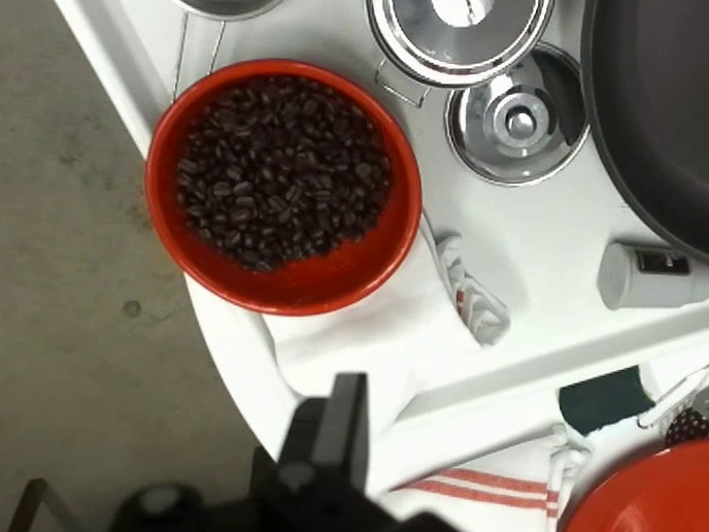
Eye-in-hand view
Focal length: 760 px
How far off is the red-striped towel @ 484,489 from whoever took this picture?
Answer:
614 mm
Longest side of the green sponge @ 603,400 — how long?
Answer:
64 mm
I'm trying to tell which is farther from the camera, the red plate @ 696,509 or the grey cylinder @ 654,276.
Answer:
the red plate
